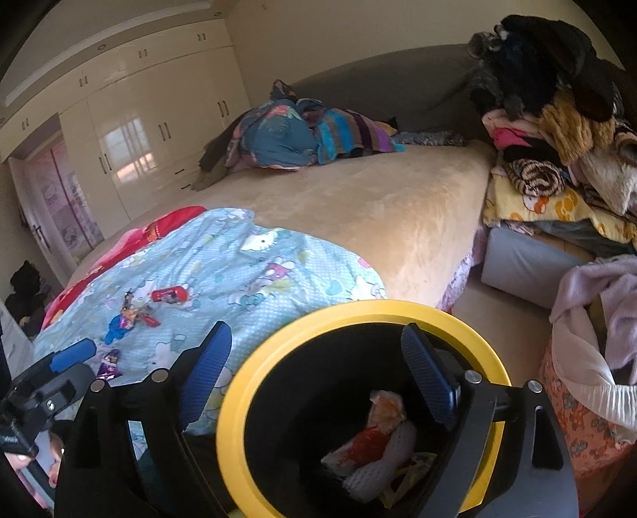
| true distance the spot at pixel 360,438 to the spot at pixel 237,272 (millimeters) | 338 |
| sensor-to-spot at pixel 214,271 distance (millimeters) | 447 |
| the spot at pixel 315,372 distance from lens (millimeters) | 286 |
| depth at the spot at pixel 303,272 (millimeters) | 381 |
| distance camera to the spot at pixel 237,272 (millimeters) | 416 |
